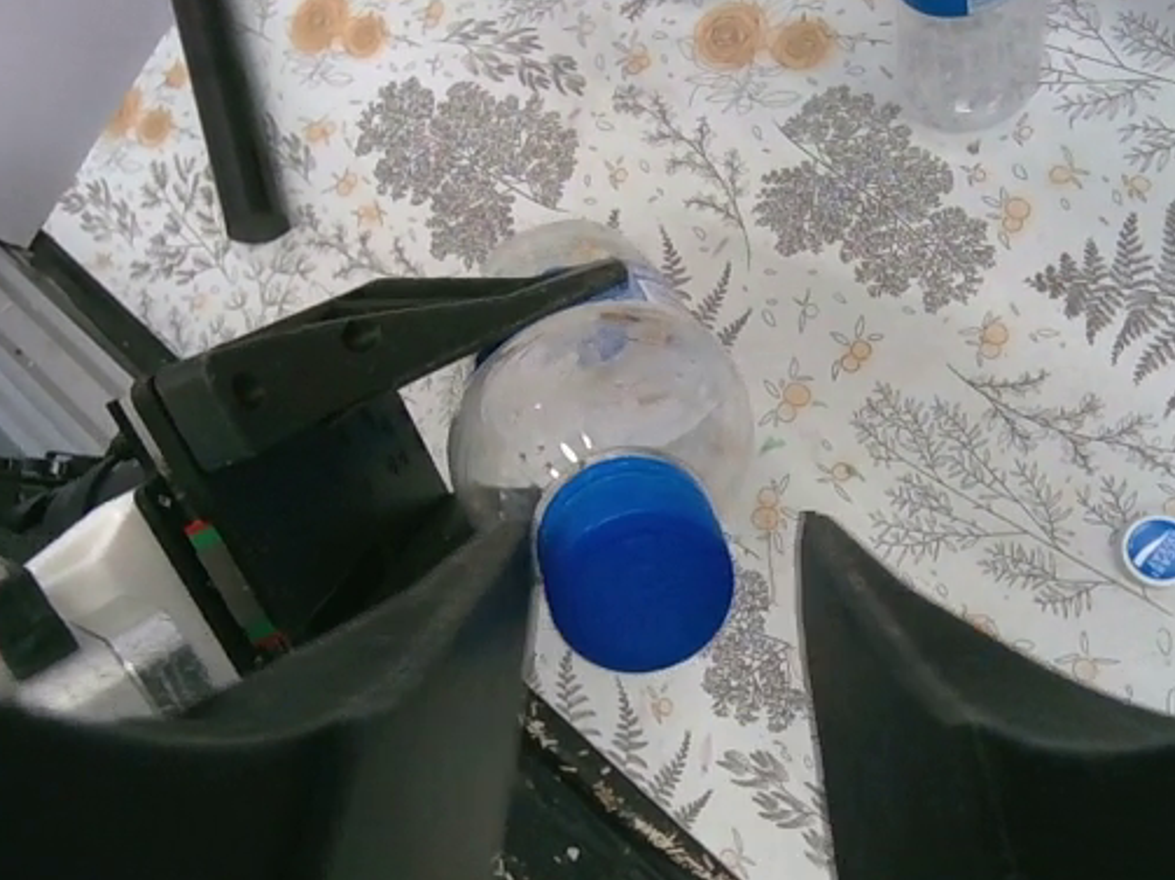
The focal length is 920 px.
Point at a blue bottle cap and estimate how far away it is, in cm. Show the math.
Location: (1159, 549)
Edges: (1159, 517), (1159, 584)
Span in the image = 584 - 517 = 67 px
Actual span ~ 2.7 cm
Distance = focal length * actual span / span in the image = 920 * 2.7 / 67 = 37.1 cm
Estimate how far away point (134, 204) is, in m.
0.612
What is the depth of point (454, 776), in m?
0.094
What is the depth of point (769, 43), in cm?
47.7
